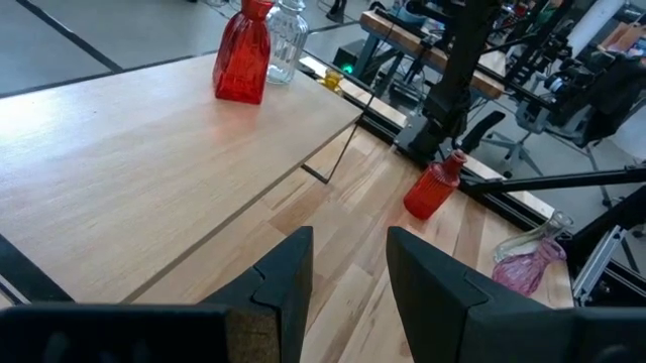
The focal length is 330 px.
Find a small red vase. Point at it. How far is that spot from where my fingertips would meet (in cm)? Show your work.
Where the fingertips would meet: at (355, 241), depth ≈ 11.0 cm
Small red vase: at (438, 182), depth ≈ 53.5 cm
Forward = object depth − fingertip depth = 53.5 − 11.0 = 42.5 cm
Right of the fingertips ≈ 17.6 cm
Down from the fingertips ≈ -2.3 cm
Distance = √(forward² + right² + down²) = √(42.5² + 17.6² + (-2.3)²) = 46.1 cm
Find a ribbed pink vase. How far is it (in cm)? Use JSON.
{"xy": [519, 271], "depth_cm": 48.7}
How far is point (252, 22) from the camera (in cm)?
32.6
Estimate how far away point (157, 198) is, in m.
0.240
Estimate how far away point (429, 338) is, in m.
0.075
